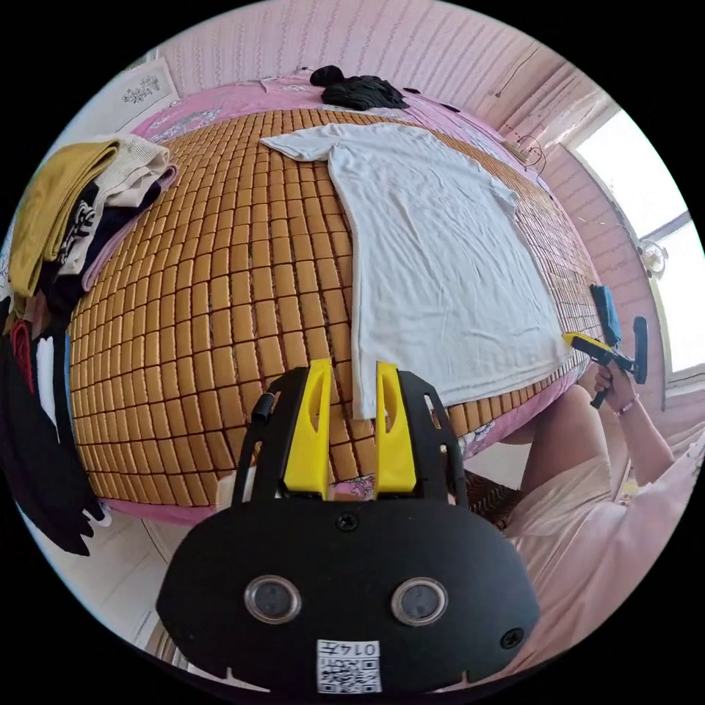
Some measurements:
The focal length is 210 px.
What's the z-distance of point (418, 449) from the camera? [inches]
2.8

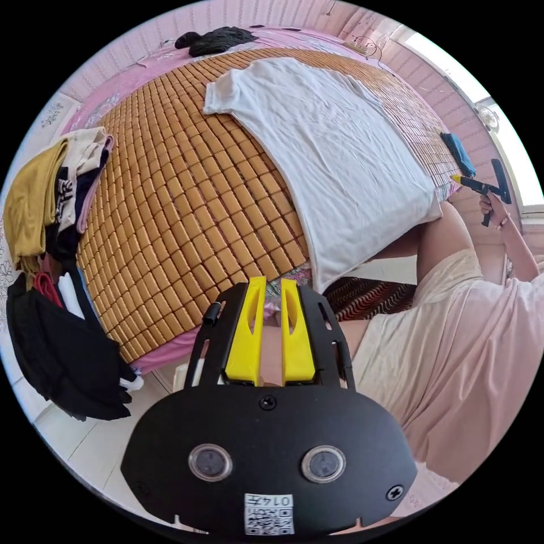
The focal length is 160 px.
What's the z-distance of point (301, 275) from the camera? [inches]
10.2

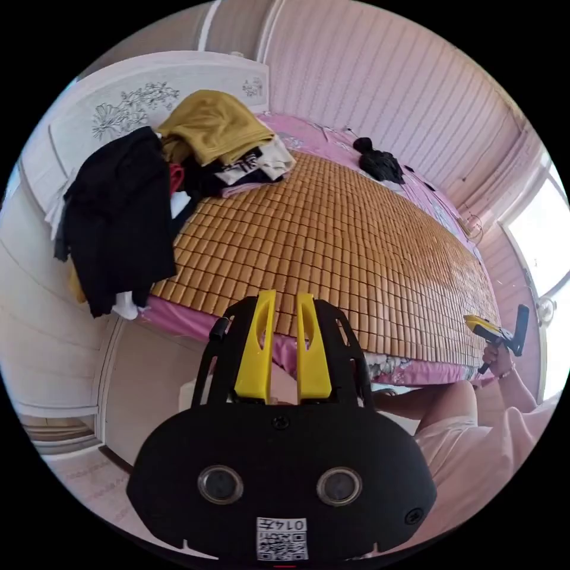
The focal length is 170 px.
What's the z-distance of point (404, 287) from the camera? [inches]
15.6

